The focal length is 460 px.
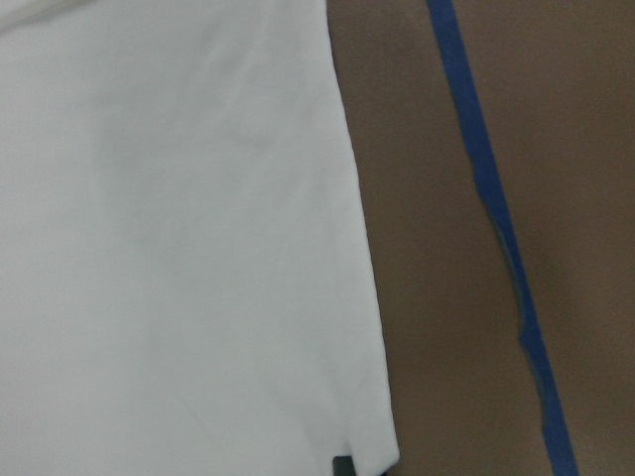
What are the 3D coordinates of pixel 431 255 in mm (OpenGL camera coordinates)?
(47, -8, -193)

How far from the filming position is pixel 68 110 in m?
0.214

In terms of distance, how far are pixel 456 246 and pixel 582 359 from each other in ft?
0.222

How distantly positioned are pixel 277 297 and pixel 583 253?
0.128 meters

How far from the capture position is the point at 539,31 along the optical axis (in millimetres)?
180

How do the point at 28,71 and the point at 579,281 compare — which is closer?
the point at 579,281

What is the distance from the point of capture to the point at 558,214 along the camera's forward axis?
18.4 cm

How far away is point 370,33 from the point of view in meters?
0.191

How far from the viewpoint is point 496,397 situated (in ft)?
0.633

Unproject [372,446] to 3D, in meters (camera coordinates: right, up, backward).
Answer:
(0.022, -0.086, -0.188)

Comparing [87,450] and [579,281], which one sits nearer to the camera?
[579,281]

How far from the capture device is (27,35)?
0.710 ft

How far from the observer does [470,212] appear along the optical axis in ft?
0.622

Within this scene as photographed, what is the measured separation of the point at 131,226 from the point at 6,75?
0.096m

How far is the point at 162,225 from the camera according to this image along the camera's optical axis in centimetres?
21.0

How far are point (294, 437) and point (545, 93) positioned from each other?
179 millimetres

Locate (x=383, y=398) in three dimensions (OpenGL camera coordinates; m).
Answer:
(0.027, -0.068, -0.192)

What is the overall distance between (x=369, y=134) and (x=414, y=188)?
0.098 feet

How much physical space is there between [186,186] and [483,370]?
0.499ft

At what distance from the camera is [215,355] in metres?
0.210
